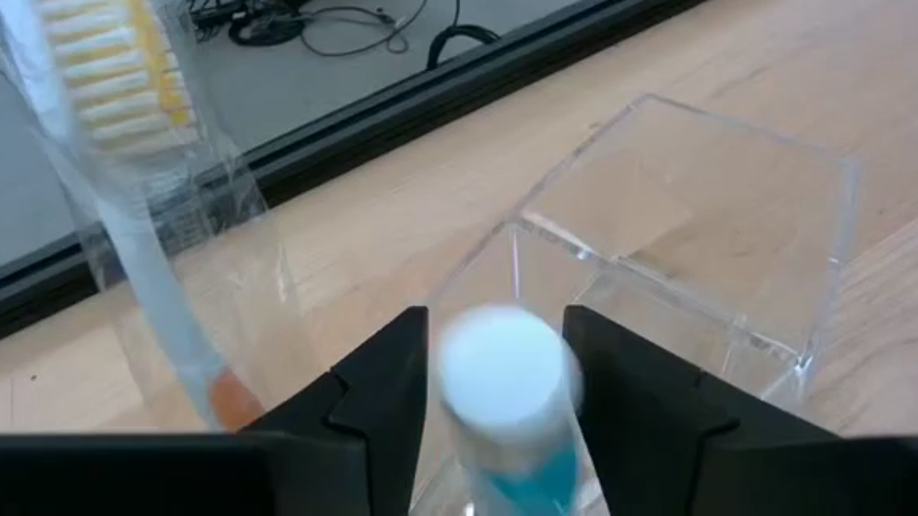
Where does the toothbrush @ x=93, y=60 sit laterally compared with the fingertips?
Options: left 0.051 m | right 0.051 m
left 0.051 m
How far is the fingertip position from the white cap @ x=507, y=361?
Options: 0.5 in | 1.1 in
1.1 in
